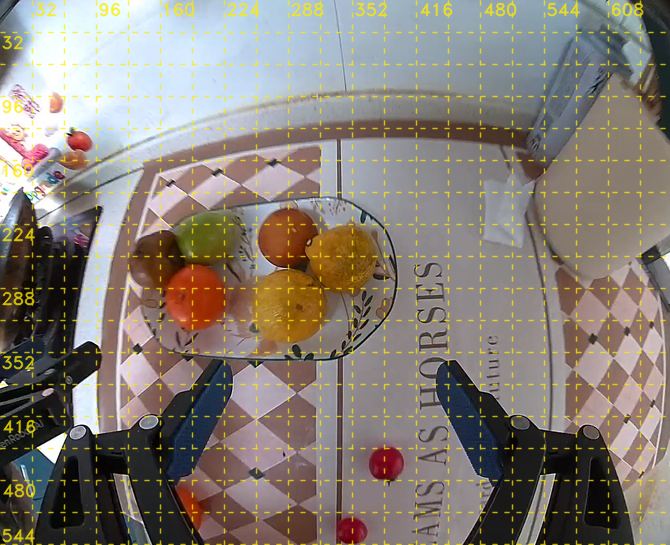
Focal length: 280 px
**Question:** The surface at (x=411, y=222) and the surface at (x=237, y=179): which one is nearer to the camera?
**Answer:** the surface at (x=411, y=222)

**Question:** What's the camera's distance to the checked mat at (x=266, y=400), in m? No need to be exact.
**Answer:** 0.24 metres

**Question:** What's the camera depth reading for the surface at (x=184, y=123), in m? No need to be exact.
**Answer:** 0.33 metres

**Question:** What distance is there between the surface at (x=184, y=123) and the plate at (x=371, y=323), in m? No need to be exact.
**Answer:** 0.37 metres

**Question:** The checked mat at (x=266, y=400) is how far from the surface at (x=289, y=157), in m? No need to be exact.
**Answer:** 0.28 metres

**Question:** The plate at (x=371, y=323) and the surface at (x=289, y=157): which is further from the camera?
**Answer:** the surface at (x=289, y=157)

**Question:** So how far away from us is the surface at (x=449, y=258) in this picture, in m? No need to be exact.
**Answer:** 0.27 metres

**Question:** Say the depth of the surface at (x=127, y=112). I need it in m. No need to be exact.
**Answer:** 0.28 metres

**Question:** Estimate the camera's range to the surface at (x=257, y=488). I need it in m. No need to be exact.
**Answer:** 0.21 metres

